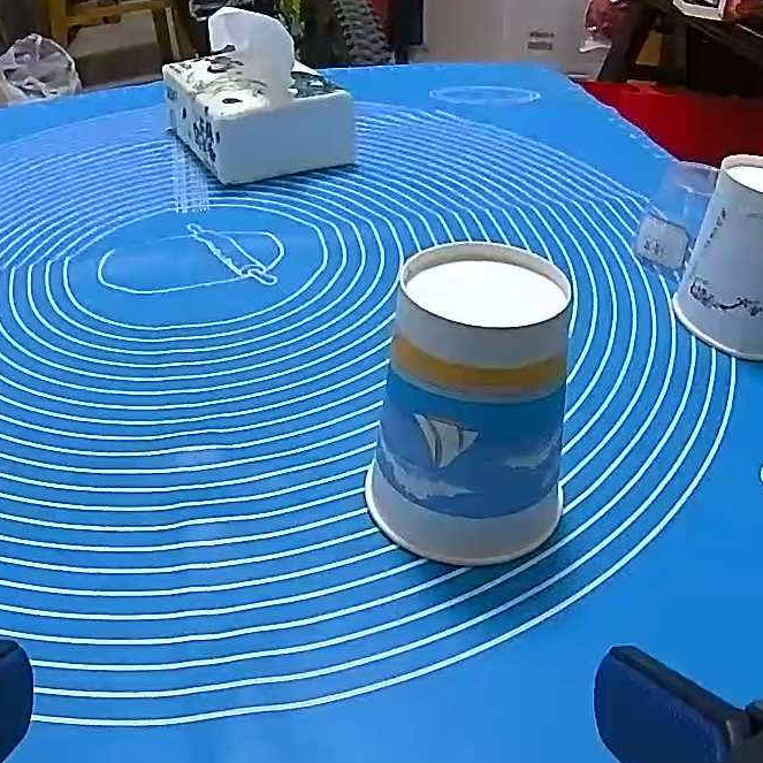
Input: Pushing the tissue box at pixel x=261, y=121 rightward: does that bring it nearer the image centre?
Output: yes
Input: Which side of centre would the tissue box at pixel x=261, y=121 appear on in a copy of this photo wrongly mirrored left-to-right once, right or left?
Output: right
